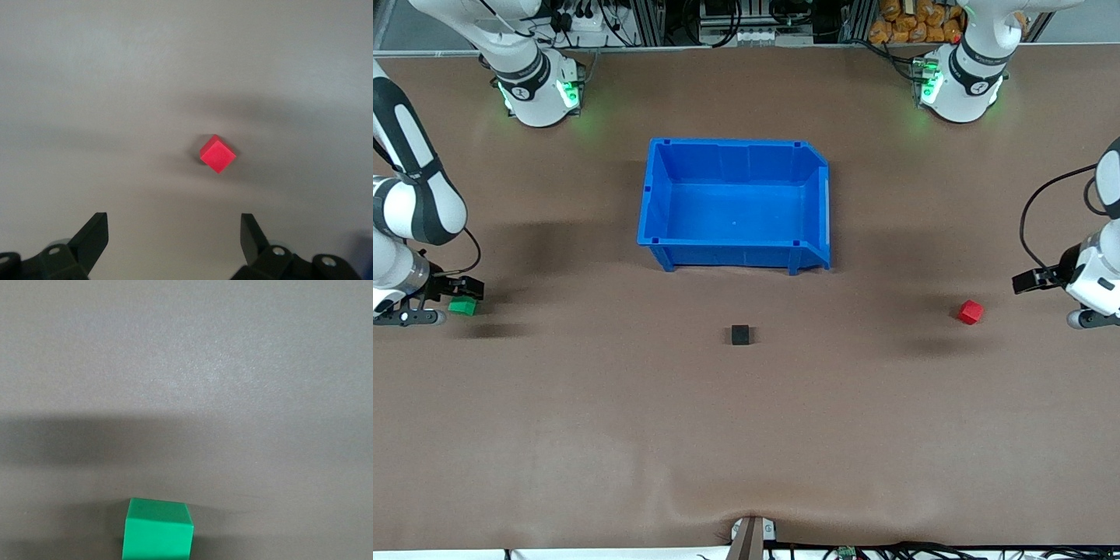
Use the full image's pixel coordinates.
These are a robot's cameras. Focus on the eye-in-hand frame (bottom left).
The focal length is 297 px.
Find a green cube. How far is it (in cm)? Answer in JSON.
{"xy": [157, 540], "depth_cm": 14.1}
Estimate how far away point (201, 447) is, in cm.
16.9
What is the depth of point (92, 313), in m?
0.154
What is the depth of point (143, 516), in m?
0.145
